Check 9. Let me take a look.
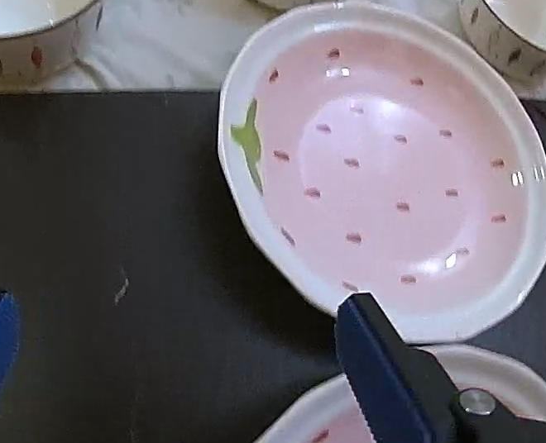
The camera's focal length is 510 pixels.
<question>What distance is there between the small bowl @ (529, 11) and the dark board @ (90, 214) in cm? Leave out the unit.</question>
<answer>36.0</answer>
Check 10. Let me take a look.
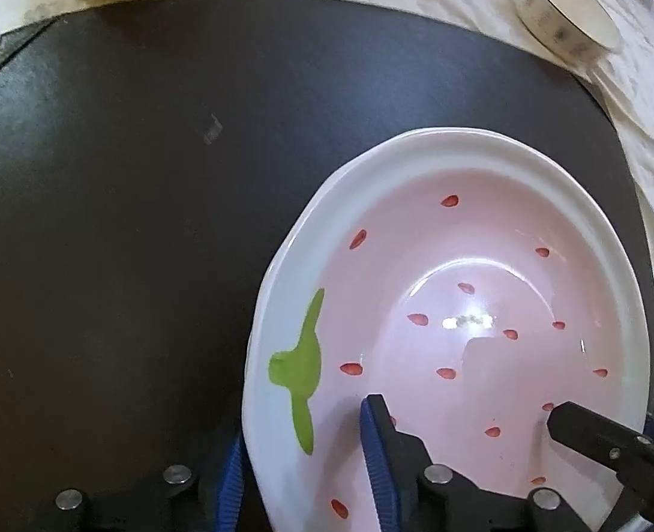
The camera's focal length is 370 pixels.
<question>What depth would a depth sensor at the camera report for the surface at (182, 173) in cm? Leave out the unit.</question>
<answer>14.2</answer>
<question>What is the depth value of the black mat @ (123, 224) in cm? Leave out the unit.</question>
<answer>13.2</answer>
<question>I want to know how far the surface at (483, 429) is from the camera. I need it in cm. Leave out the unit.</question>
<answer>13.1</answer>
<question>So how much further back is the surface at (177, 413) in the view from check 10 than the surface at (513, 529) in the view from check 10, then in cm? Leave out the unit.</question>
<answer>6.7</answer>
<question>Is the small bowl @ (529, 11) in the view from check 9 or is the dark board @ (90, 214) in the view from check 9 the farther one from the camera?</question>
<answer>small bowl</answer>
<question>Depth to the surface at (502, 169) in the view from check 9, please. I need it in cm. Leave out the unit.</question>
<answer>27.6</answer>
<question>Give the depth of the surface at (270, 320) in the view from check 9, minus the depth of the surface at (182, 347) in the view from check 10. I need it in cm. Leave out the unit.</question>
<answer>9.5</answer>
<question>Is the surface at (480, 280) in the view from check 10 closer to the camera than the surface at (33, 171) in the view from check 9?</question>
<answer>Yes</answer>
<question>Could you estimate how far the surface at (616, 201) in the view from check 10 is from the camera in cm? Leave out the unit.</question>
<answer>21.7</answer>
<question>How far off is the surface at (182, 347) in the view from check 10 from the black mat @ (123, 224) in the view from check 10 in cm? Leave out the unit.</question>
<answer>5.5</answer>
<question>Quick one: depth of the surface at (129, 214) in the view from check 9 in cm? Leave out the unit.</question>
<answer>22.7</answer>
